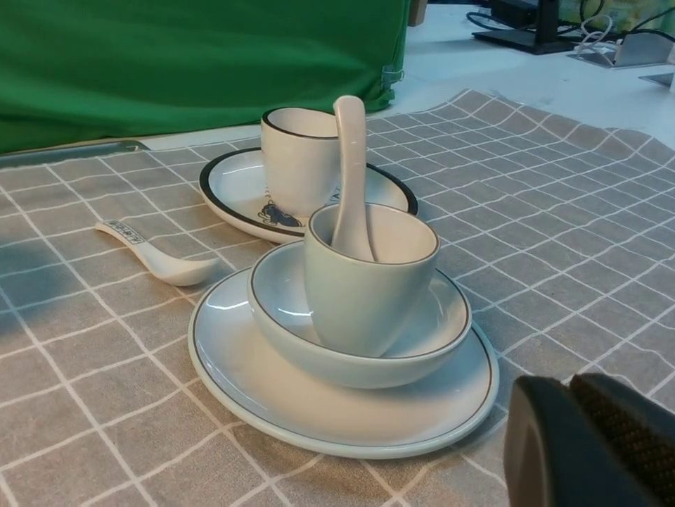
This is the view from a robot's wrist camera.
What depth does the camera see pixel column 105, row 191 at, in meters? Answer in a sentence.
The z-distance from the camera to pixel column 105, row 191 is 0.535m.

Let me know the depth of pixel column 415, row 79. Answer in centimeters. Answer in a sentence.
The camera is separated from pixel column 415, row 79 by 104.1cm.

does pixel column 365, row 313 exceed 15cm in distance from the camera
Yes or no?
Yes

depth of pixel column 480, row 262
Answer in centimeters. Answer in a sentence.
Relative to the camera, pixel column 480, row 262 sits at a depth of 52.9cm.

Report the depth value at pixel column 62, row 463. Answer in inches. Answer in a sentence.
Seen from the camera, pixel column 62, row 463 lies at a depth of 11.5in.

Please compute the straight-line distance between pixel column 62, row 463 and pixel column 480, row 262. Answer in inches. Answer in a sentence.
The actual distance between pixel column 62, row 463 and pixel column 480, row 262 is close to 13.9in.

